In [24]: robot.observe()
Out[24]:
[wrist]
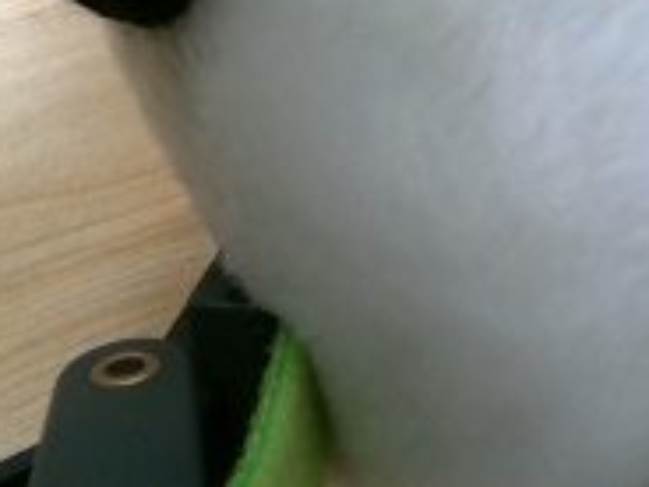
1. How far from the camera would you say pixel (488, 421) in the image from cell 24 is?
approximately 7.1 cm
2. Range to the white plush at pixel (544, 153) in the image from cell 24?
approximately 6.2 cm
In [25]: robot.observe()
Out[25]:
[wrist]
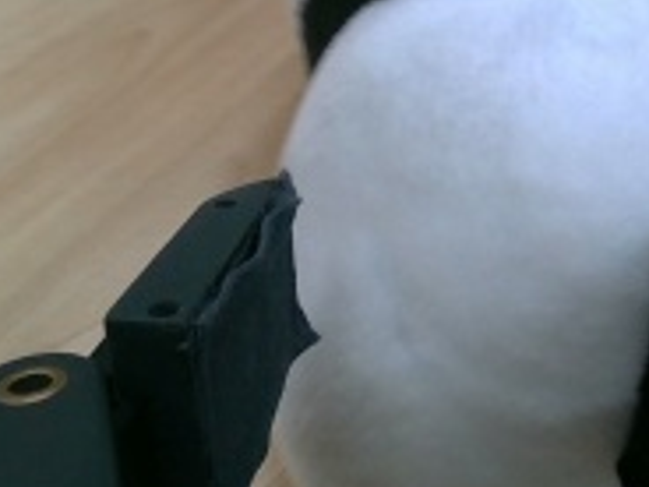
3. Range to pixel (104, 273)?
approximately 23.2 cm
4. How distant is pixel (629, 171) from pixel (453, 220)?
approximately 3.1 cm
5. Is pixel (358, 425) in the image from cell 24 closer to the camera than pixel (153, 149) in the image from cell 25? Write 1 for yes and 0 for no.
1
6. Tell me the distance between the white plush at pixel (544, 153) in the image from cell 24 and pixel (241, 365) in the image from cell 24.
approximately 3.8 cm
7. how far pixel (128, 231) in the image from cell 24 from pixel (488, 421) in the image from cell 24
approximately 11.5 cm
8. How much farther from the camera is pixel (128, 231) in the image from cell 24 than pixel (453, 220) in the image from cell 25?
4.0 cm
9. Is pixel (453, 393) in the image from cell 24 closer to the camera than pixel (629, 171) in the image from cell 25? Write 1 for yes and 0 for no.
1
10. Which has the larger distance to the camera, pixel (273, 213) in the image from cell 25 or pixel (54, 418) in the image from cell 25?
pixel (273, 213) in the image from cell 25
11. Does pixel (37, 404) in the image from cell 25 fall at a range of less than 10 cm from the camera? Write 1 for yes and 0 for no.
1
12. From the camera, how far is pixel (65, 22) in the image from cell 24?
approximately 20.4 cm
